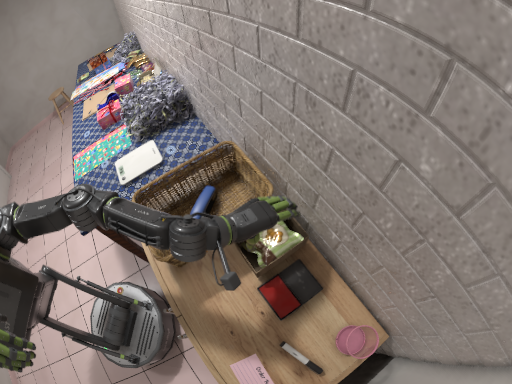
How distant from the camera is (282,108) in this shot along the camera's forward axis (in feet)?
1.403

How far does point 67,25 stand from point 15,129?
6.282ft

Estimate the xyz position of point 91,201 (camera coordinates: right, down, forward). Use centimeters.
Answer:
(-35.7, 2.1, 41.5)

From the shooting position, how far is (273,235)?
0.595 m

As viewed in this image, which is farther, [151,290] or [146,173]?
[151,290]

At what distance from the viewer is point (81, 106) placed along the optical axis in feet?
4.354

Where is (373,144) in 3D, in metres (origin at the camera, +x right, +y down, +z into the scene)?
(0.158, -0.064, 0.279)

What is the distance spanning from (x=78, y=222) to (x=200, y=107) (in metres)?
0.721

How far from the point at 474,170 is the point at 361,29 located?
0.191 meters

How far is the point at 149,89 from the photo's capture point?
3.358 ft

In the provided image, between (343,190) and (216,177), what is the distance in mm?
482

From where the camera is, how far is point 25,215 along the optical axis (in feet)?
1.204

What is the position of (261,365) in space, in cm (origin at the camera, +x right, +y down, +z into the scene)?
(1.4, 44.1, 47.3)

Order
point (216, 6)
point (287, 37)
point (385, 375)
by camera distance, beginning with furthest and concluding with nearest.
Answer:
point (385, 375) > point (216, 6) > point (287, 37)

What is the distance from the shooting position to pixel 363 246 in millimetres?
426

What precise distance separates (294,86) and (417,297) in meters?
0.445

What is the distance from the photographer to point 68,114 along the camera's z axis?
2.611 meters

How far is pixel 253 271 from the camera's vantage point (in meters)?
0.587

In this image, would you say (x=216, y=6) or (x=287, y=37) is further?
(x=216, y=6)

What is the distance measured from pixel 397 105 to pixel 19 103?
450.5cm

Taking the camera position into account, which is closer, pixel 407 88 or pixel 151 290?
pixel 407 88

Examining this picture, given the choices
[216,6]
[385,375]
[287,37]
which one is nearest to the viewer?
[287,37]

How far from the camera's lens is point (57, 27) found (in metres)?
1.800
